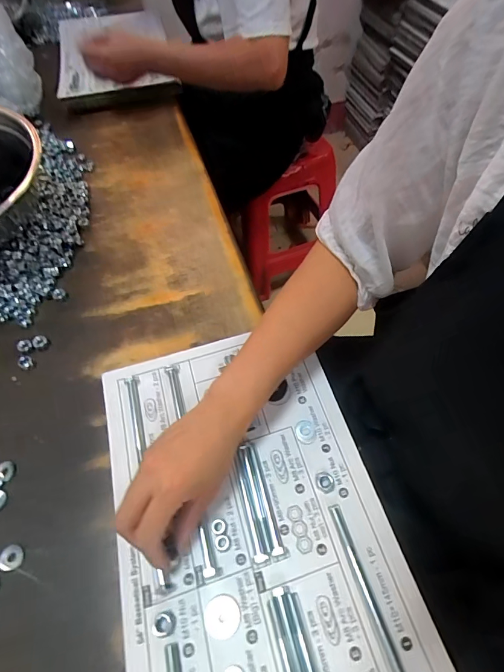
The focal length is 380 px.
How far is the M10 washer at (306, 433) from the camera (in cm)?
39.7
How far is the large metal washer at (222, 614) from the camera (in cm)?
31.5
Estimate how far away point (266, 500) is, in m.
0.357
